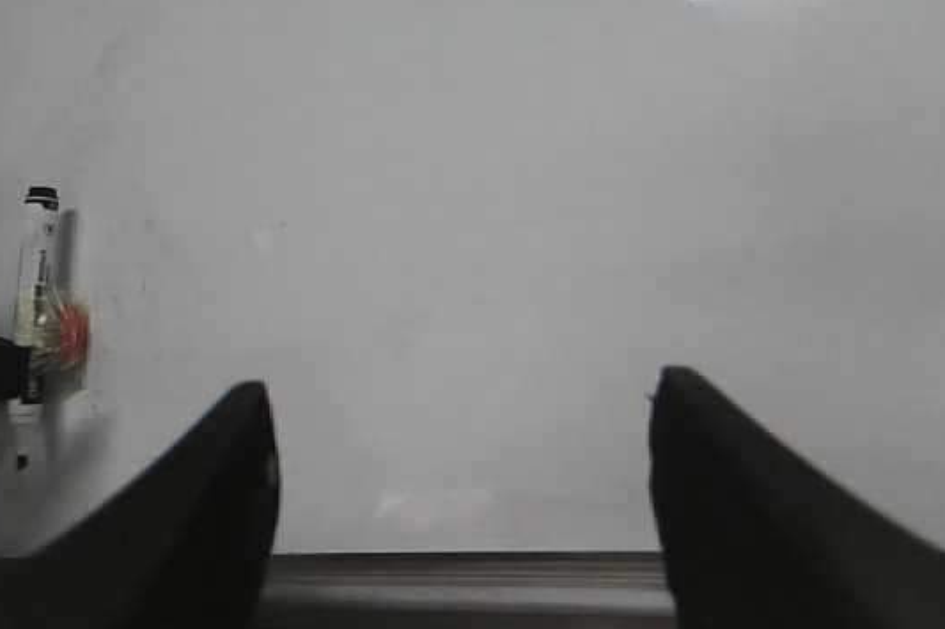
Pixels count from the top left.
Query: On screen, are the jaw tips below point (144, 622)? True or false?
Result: False.
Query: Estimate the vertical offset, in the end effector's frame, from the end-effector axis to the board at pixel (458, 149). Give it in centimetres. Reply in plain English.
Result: The gripper's vertical error to the board at pixel (458, 149), expressed in its own frame, is 3.5 cm down.
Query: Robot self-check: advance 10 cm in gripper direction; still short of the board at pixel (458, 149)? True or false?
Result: True
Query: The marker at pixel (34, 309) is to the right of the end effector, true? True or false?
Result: False
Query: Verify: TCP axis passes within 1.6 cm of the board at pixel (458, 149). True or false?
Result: False
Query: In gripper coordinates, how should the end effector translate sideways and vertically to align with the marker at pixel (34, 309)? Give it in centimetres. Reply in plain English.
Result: In the gripper's frame, pointing the fingers straight at the marker at pixel (34, 309) calls for a shift of 20.8 cm left and 13.0 cm down.
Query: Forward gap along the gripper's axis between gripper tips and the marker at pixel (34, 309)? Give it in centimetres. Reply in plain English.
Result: Along where the gripper points, the separation between its tips and the marker at pixel (34, 309) is 28.9 cm.
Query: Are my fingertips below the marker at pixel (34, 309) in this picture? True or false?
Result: True.
